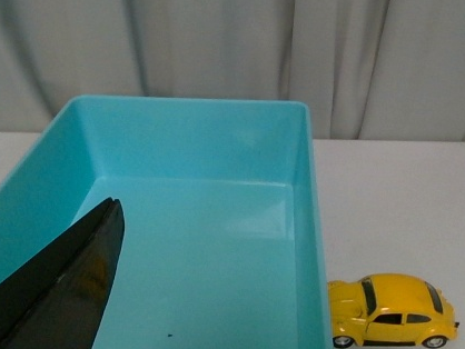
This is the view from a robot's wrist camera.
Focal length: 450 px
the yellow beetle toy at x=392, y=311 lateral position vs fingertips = 9.2 cm right.
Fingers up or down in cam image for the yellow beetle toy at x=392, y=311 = Down.
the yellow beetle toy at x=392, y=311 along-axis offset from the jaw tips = 12.7 cm.
